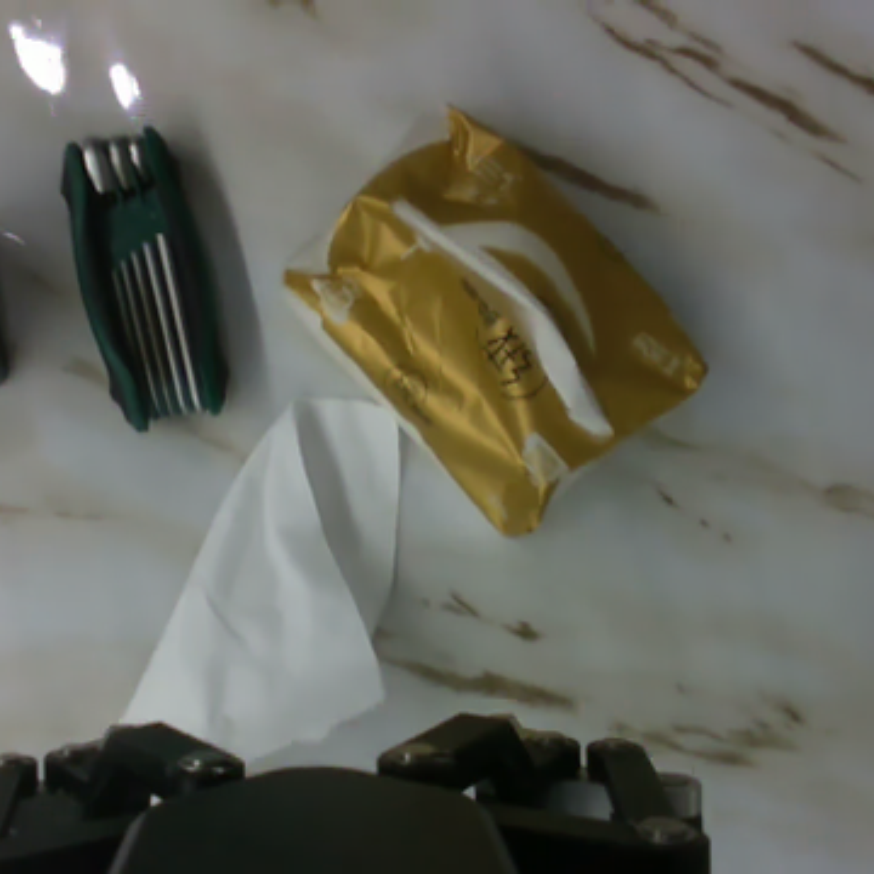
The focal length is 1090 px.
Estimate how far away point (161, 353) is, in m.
0.407
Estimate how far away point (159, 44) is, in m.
0.427
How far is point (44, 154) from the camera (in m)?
0.425
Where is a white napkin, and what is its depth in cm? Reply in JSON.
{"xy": [260, 676], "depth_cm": 42.1}
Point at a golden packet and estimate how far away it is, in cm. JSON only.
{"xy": [464, 287], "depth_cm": 36.7}
